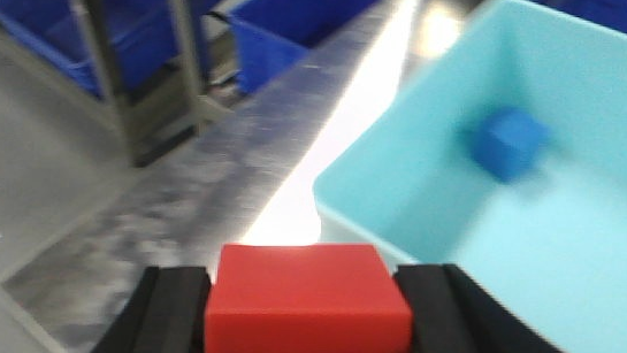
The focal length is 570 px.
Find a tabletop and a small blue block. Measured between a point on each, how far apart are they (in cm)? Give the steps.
Tabletop: at (219, 191), depth ≈ 41.1 cm
Small blue block: at (506, 143), depth ≈ 39.5 cm
Difference across the image ≈ 20.4 cm
Depth difference = 41.1 − 39.5 = 1.6 cm
Total distance = √(difference across the image² + depth difference²) = √(20.4² + 1.6²) = 20.5 cm
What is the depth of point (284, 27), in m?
1.181
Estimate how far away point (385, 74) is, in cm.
52.0
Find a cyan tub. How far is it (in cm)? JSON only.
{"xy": [598, 273], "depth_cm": 36.0}
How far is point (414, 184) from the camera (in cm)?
39.8
